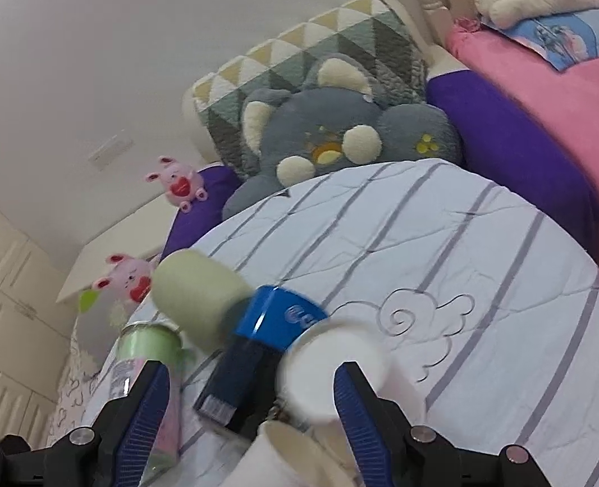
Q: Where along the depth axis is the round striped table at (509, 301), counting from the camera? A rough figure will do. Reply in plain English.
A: 205 millimeters.
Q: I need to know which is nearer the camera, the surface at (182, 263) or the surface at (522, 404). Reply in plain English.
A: Pretty sure it's the surface at (522, 404).
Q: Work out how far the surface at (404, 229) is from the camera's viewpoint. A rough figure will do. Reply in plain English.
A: It's 294 millimeters away.
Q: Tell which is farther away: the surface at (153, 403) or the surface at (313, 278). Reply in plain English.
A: The surface at (313, 278), I'd say.
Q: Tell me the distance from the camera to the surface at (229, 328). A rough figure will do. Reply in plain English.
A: I'd say 266 millimeters.
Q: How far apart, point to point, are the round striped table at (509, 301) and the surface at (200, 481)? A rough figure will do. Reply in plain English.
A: Around 264 millimeters.
